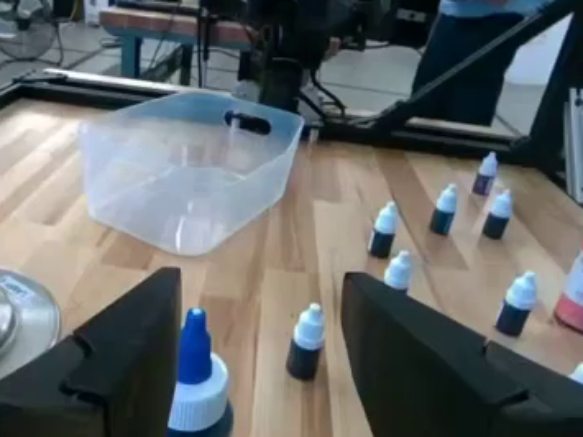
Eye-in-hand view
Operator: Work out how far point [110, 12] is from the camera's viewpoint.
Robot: About 1742 mm.
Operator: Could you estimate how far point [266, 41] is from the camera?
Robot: Point [266, 41] sits about 673 mm away.
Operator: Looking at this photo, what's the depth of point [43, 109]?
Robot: It's about 695 mm away.
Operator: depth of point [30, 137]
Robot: About 603 mm from the camera.
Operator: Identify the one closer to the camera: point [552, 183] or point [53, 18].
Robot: Point [552, 183] is closer.
